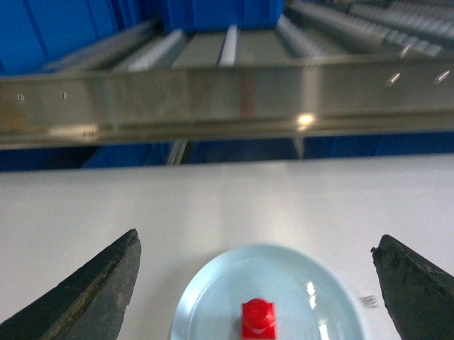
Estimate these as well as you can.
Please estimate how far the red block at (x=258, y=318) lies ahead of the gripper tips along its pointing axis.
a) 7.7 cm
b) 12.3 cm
a
